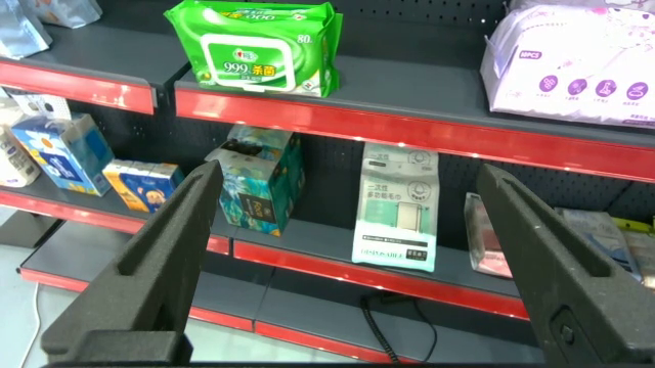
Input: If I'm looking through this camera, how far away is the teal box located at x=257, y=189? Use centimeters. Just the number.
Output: 64.0
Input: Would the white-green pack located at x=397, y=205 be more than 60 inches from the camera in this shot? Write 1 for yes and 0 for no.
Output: 0
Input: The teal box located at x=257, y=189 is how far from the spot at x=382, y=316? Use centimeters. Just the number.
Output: 59.2
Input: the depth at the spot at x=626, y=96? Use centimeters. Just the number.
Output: 37.7
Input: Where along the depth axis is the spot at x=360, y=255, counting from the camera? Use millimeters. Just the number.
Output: 694
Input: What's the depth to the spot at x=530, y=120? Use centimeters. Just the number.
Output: 41.1
